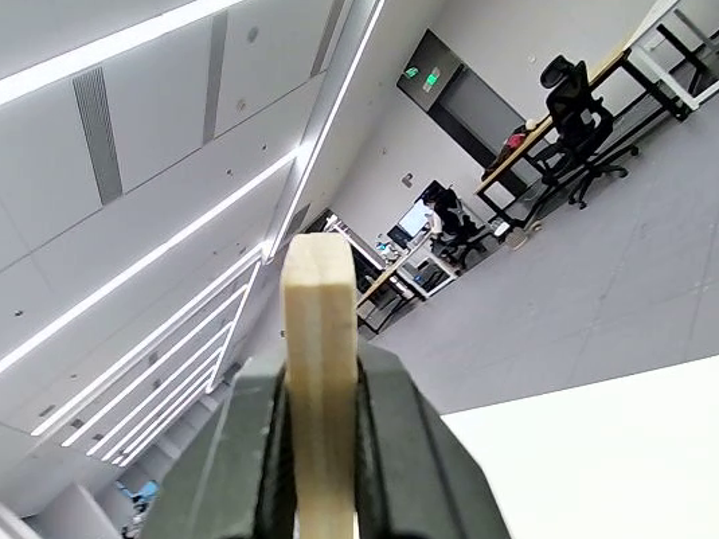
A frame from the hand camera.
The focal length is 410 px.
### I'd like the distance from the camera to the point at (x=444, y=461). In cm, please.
6.3 cm

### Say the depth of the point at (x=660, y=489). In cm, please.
34.9 cm

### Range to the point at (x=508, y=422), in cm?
60.0 cm

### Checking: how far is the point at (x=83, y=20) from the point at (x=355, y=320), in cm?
224.5 cm

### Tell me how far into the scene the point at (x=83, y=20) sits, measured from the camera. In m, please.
1.715 m

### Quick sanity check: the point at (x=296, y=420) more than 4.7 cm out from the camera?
Yes

